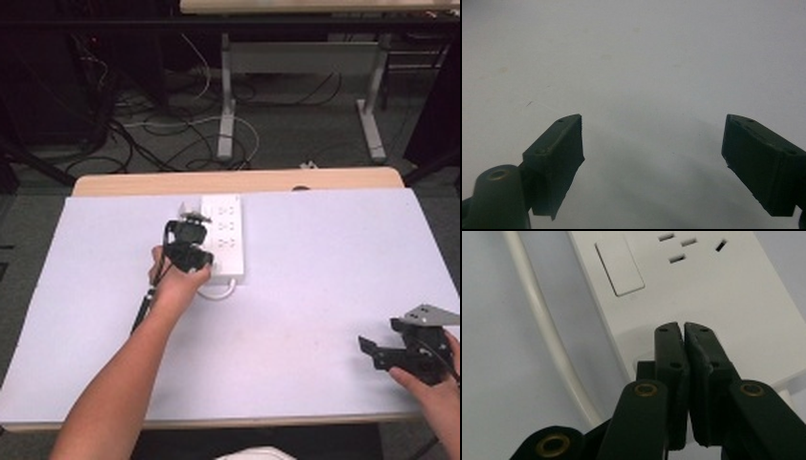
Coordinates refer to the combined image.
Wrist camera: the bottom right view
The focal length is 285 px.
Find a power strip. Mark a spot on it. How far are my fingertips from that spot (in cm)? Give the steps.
Where the fingertips would meet: at (686, 364), depth ≈ 11.4 cm
Power strip: at (699, 273), depth ≈ 13.3 cm
Forward = object depth − fingertip depth = 13.3 − 11.4 = 1.9 cm
Right of the fingertips ≈ 0.8 cm
Down from the fingertips ≈ -4.1 cm
Straight-line distance = √(forward² + right² + down²) = √(1.9² + 0.8² + (-4.1)²) = 4.6 cm
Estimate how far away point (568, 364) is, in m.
0.118
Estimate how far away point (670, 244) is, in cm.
13.7
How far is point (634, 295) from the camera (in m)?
0.127
